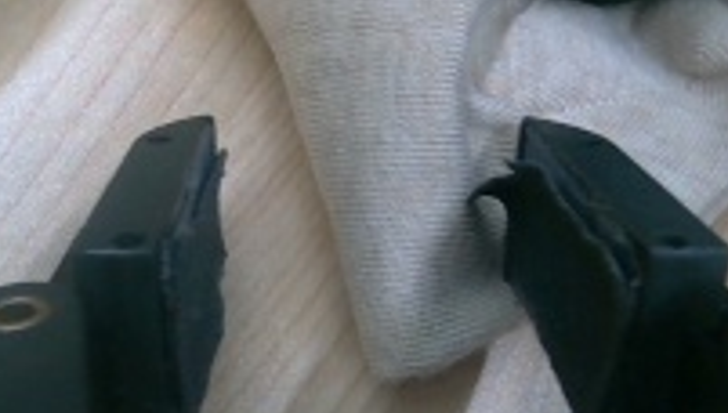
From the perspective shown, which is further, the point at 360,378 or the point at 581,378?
the point at 360,378

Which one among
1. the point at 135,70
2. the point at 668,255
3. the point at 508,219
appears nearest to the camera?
the point at 668,255

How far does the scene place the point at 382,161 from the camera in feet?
0.335

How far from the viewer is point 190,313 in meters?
0.078

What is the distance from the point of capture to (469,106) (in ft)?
0.326

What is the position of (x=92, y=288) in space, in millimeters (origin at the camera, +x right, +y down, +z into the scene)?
(-25, 8, 71)

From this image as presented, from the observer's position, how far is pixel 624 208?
7.4 cm

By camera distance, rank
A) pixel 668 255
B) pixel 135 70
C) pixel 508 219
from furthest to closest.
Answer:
1. pixel 135 70
2. pixel 508 219
3. pixel 668 255

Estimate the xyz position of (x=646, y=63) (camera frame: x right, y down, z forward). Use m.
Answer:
(0.044, -0.022, 0.126)

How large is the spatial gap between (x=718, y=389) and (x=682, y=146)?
55mm

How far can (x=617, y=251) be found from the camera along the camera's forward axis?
71 mm

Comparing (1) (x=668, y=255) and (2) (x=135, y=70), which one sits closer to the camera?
(1) (x=668, y=255)

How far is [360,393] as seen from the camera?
10.6 cm

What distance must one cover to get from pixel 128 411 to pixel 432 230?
0.043 m

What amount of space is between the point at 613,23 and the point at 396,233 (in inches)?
2.15

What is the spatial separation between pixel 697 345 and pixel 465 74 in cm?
4.8

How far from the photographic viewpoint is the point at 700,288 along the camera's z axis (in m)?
0.067

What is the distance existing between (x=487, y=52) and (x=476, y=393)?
0.047m

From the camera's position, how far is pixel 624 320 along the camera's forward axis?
0.224 feet

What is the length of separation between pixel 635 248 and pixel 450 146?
3.5 centimetres

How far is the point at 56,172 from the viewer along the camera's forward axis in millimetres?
108

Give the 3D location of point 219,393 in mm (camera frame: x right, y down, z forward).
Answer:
(-19, 24, 101)

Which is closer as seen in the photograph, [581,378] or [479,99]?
[581,378]
